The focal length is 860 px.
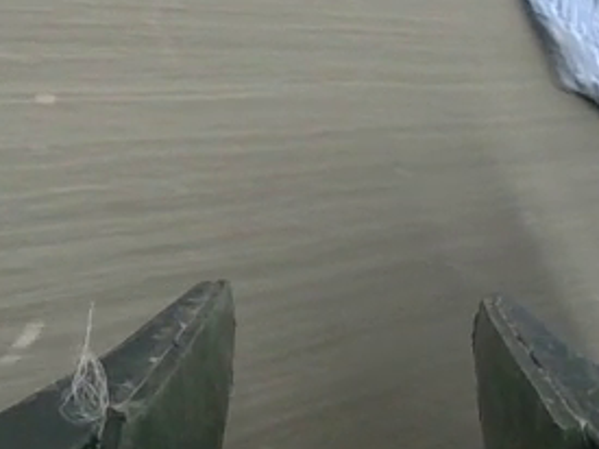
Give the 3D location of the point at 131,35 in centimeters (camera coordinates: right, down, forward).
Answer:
(-8.9, -10.1, 46.1)

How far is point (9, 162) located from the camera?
0.39 metres

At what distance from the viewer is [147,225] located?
408 mm

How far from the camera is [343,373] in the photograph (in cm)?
42.5

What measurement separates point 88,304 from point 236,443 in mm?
88

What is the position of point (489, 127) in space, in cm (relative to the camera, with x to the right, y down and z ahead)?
(13.3, -6.8, 59.2)

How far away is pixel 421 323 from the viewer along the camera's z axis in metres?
0.47

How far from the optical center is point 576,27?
0.70m

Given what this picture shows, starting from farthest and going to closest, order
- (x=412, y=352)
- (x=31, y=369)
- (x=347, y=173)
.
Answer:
1. (x=347, y=173)
2. (x=412, y=352)
3. (x=31, y=369)

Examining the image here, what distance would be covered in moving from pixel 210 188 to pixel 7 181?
10.0 cm

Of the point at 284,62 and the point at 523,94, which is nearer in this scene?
the point at 284,62

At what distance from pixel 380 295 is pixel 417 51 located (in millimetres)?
208

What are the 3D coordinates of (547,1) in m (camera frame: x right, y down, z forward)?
(0.211, -0.190, 0.706)

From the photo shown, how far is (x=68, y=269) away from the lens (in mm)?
376

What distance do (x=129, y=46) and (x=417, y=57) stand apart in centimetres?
21.6

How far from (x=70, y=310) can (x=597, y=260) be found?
0.37 meters

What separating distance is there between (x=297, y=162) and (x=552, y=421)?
0.40 metres

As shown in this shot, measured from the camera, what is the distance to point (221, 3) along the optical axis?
51.1 cm

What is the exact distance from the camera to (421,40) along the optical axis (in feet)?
1.97

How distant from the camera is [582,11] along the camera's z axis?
28.62 inches

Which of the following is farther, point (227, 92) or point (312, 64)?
point (312, 64)

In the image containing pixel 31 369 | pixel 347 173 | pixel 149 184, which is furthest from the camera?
pixel 347 173
